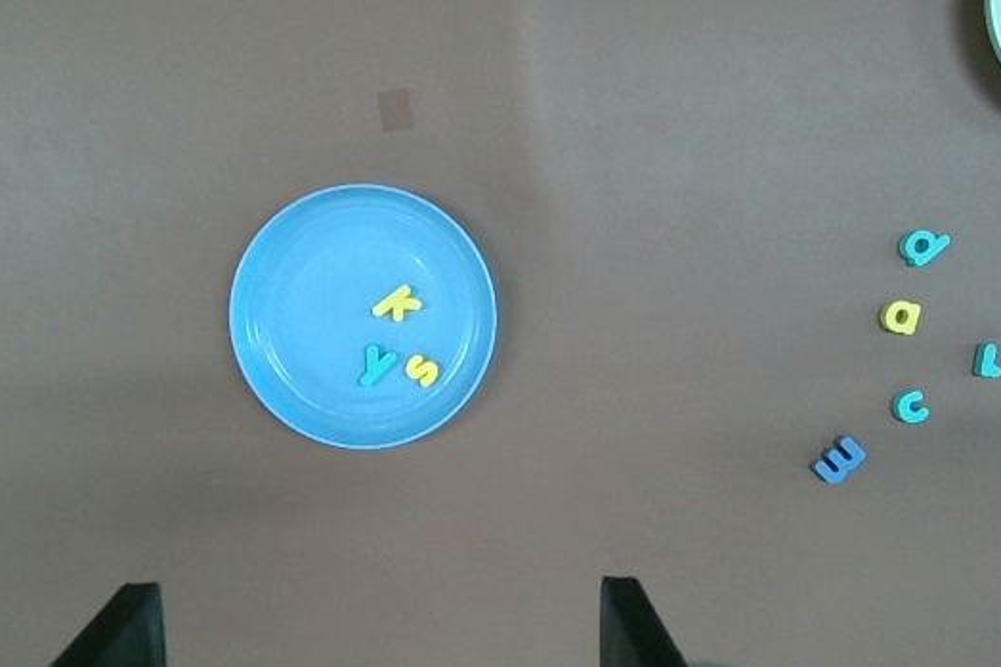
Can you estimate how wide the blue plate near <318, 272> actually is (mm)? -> 197 mm
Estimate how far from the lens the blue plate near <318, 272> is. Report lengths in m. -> 0.562 m
